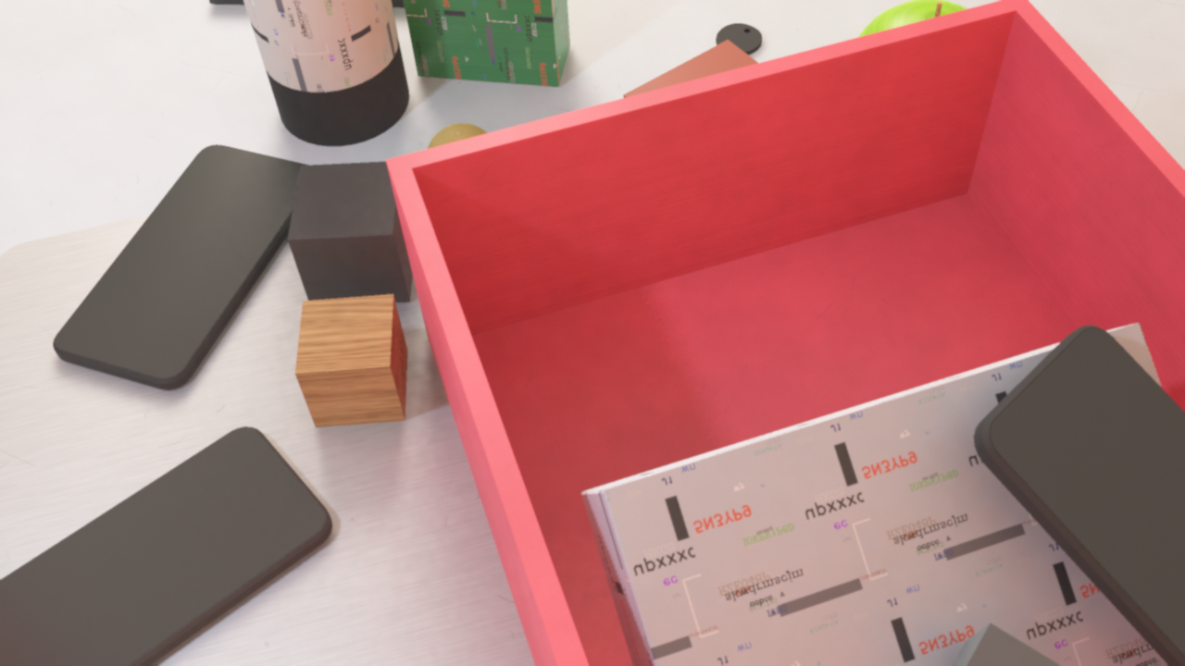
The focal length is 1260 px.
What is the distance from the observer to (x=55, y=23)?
0.80 metres

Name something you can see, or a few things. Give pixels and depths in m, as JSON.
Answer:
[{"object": "block", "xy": [352, 361], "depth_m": 0.563}, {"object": "phone", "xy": [184, 269], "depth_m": 0.648}]

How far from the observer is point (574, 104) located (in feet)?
2.39

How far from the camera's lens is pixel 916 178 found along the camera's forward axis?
641mm

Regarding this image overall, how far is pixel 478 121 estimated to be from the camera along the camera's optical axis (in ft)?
2.37

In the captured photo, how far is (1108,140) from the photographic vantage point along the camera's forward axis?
0.53 meters

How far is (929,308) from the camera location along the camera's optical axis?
2.025 feet

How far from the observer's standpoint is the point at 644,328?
2.025 ft

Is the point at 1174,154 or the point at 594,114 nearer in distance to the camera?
the point at 594,114

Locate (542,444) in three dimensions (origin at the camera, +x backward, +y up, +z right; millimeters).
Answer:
(-578, -51, -23)

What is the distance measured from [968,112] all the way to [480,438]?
0.32 meters

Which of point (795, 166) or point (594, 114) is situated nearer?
point (594, 114)

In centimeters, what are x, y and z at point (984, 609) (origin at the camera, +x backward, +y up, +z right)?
(-42.3, -9.2, 13.1)

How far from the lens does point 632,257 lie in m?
0.61

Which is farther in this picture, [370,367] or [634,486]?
[370,367]

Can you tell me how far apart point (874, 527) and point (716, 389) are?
7.04 inches

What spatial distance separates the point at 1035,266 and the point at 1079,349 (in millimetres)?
202

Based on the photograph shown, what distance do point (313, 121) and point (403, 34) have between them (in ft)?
0.35
